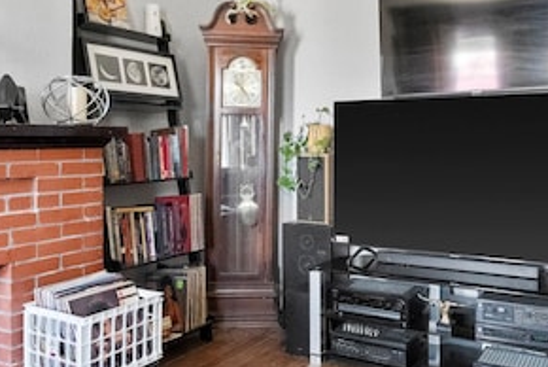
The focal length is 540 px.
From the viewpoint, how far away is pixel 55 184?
2170mm

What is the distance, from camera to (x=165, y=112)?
325 cm

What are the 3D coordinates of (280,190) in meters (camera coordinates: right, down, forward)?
(0.06, 0.04, 3.42)

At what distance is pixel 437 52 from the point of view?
2.79m

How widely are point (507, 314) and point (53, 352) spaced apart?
178 centimetres

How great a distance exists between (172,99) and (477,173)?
65.6 inches

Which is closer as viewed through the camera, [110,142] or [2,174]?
[2,174]

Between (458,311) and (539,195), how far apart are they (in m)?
0.67

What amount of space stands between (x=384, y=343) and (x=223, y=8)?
6.69ft

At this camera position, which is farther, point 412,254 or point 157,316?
point 412,254

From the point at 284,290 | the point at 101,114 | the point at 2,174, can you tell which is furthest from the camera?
the point at 284,290

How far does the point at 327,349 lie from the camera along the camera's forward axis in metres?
2.73

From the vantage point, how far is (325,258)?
285 cm

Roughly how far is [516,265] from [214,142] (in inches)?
69.9

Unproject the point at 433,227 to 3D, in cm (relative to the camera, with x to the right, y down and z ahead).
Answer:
(77, 21, 254)

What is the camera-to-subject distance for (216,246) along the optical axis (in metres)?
3.25

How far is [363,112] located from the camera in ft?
8.95

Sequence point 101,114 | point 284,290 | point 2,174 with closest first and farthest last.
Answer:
point 2,174 < point 101,114 < point 284,290

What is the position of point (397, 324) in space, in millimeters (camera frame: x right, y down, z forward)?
(596, 667, 2541)

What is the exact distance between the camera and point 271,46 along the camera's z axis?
10.4ft

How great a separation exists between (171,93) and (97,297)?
54.1 inches

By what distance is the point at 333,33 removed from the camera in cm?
324
